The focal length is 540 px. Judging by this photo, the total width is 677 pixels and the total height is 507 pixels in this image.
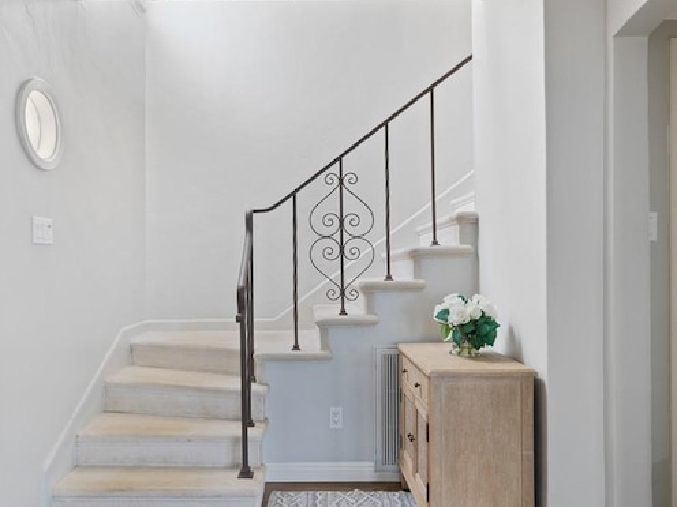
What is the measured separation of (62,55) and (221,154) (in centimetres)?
158

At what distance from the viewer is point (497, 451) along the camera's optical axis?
6.89 ft

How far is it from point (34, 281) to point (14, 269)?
186 mm

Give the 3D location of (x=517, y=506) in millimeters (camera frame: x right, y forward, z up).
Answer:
(683, 2106, -969)

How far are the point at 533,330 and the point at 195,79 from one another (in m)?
3.14

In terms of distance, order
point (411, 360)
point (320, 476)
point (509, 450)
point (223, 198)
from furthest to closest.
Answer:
1. point (223, 198)
2. point (320, 476)
3. point (411, 360)
4. point (509, 450)

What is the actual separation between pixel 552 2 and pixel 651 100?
620 mm

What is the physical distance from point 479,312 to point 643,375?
62 centimetres

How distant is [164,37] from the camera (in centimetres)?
408

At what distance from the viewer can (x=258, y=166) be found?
4125 millimetres

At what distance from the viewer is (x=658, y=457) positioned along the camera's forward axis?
2324 mm

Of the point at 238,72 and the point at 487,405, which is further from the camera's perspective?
the point at 238,72

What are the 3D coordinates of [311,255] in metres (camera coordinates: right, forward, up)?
(-0.21, 4.12, -0.02)

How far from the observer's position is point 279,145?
413 centimetres

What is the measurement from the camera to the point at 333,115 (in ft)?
13.6

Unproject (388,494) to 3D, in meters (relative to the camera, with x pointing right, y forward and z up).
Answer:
(0.26, 2.84, -1.26)

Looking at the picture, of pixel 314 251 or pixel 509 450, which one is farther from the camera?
pixel 314 251

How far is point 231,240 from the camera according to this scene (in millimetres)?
4093

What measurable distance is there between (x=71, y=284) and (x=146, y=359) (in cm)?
95

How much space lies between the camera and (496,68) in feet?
8.80

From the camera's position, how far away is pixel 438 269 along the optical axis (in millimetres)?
2985

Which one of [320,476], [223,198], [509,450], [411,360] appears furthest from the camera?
[223,198]

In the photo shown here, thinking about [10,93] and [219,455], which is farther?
[219,455]
